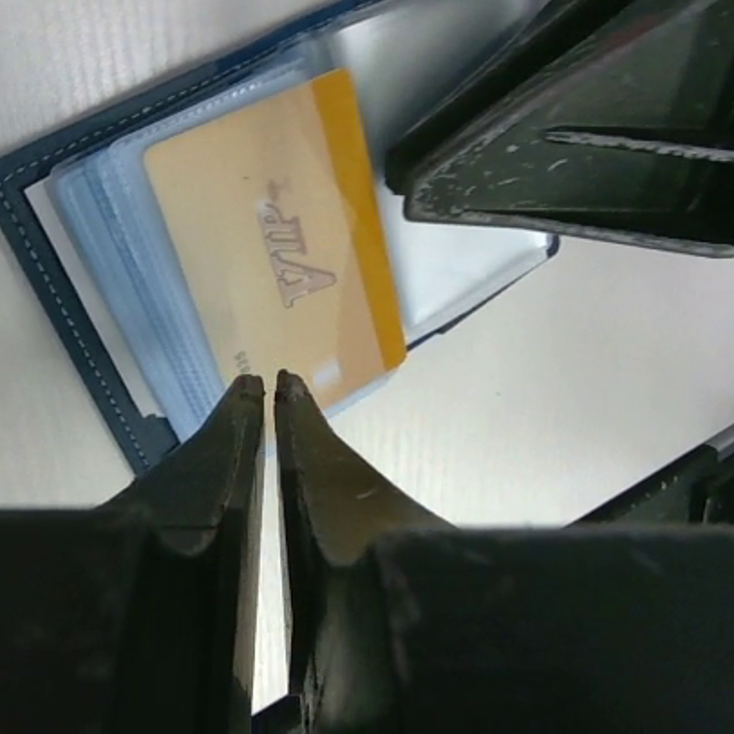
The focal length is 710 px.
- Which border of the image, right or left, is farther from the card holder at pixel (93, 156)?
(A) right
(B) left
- A
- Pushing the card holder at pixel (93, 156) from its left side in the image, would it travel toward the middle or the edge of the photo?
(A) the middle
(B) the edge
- A
